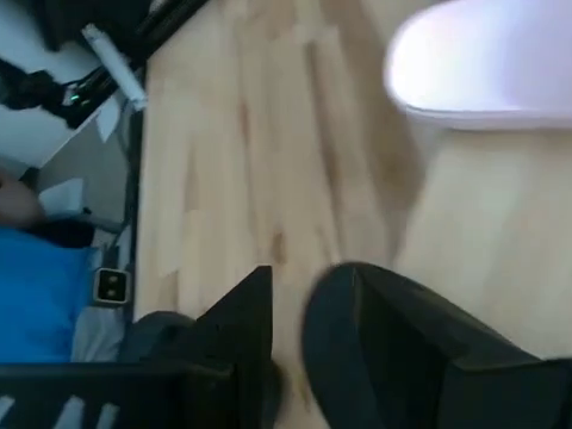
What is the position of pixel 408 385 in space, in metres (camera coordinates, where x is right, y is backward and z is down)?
(0.023, -0.072, 0.032)

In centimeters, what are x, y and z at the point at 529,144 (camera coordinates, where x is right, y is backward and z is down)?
(13.9, -22.1, -4.0)

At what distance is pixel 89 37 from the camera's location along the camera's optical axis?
62.9 centimetres

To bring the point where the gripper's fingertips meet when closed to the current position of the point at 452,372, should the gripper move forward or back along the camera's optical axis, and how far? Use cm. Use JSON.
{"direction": "back", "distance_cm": 5.2}

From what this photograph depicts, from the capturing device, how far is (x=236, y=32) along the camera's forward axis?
0.530 meters

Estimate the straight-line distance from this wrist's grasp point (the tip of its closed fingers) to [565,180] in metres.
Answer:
0.174

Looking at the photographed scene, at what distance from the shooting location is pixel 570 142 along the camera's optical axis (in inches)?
8.22

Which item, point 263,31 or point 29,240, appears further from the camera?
point 29,240

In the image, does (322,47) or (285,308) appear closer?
(285,308)

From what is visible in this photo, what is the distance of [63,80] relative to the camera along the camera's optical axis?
780mm

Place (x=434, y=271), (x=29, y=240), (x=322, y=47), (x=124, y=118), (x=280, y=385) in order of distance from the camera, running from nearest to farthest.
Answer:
1. (x=434, y=271)
2. (x=280, y=385)
3. (x=322, y=47)
4. (x=124, y=118)
5. (x=29, y=240)

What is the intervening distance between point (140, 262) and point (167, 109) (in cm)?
24.3

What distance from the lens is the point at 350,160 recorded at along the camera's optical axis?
13.71 inches

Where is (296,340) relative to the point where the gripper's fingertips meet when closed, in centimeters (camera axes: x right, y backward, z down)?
(0.0, -22.9, 9.2)

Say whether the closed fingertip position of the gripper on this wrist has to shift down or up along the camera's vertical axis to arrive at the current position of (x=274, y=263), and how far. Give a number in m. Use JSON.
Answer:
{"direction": "down", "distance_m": 0.029}

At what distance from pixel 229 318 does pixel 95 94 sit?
2.732 feet

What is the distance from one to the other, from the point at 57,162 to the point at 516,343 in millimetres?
3926

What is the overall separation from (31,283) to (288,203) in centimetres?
82.2

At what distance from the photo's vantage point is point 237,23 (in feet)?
1.756

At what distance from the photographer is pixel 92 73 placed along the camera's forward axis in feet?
2.638

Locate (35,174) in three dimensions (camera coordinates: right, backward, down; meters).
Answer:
(-2.466, -3.710, -0.392)

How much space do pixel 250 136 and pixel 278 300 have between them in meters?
0.196

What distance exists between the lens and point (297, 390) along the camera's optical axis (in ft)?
1.054

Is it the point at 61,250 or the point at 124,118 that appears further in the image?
the point at 61,250

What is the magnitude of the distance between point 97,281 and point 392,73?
0.426m

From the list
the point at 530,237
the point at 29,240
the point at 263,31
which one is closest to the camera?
the point at 530,237

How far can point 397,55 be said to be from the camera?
24.3 cm
